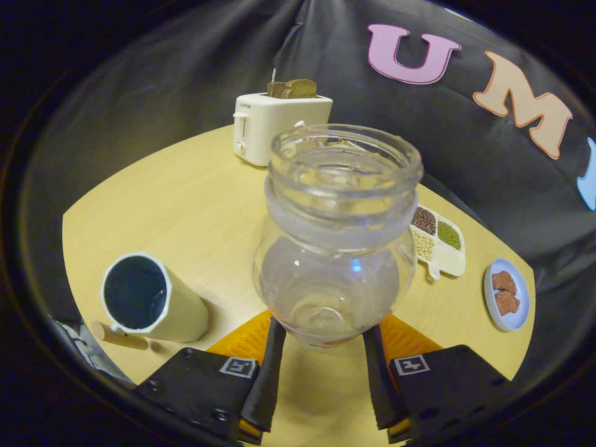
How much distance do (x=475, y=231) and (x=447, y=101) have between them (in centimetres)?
42.0

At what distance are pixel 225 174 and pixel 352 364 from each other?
0.454 m

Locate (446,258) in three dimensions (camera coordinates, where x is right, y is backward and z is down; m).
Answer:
(0.251, -0.276, 0.068)

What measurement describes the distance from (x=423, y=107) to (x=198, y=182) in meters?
0.629

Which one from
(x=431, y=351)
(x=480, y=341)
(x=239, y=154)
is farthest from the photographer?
(x=239, y=154)

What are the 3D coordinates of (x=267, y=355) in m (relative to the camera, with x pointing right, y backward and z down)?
(-0.018, -0.079, 0.073)

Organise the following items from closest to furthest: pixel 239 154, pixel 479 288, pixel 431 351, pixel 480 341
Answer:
1. pixel 431 351
2. pixel 480 341
3. pixel 479 288
4. pixel 239 154

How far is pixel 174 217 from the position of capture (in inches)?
12.77

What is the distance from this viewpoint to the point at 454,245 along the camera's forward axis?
294 millimetres

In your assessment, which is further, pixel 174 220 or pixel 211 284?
pixel 174 220

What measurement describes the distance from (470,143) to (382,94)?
317 mm

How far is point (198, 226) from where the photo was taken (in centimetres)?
31.5

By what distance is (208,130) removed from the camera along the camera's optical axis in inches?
28.19

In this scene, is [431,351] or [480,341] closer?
[431,351]

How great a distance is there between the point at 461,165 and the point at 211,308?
69.0cm

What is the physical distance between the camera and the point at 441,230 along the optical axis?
1.045ft

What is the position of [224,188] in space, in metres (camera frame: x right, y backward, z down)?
(-0.149, -0.386, -0.080)

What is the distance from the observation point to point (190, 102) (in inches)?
22.00

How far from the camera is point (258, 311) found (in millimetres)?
226

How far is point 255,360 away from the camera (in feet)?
0.237

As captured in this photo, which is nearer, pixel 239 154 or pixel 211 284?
pixel 211 284

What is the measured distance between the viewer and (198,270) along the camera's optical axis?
260 millimetres
